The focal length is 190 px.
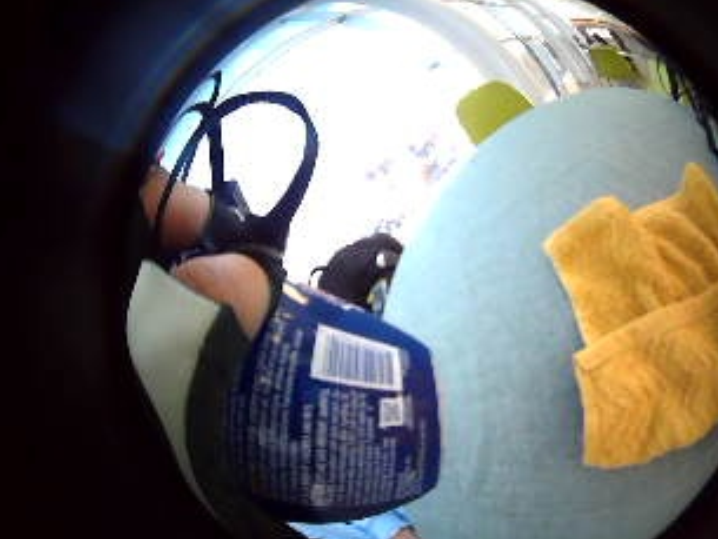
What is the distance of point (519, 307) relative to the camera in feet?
0.475

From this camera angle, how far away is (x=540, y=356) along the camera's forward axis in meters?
0.102

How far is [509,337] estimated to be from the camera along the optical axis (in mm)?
141

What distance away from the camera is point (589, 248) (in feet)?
0.243

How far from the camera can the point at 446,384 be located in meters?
0.187

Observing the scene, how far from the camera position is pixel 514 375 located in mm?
117
